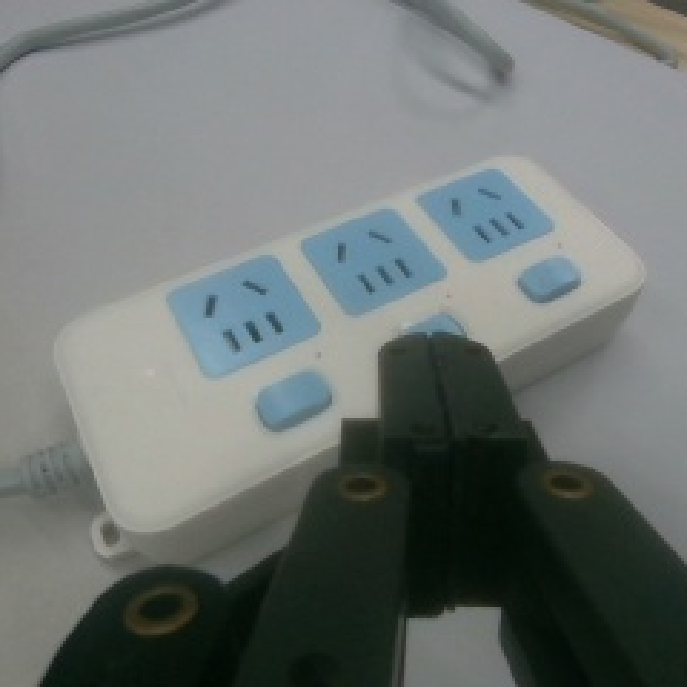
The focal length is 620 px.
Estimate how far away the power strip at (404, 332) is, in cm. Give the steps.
Actual size ≈ 16.3 cm
Endpoints: (88, 456), (624, 247)
Size in the image = √((624 − 88)² + (456 − 247)²) = 575 px
Depth = focal length × actual size / size in the image = 620 × 16.3 / 575 = 17.6 cm
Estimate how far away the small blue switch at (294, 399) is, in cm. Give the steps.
Actual size ≈ 1.9 cm
Endpoints: (260, 417), (327, 383)
Size in the image = √((327 − 260)² + (417 − 383)²) = 75 px
Depth = focal length × actual size / size in the image = 620 × 1.9 / 75 = 15.7 cm
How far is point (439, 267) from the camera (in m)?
0.186
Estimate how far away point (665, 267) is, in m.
0.230
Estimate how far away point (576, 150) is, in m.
0.267
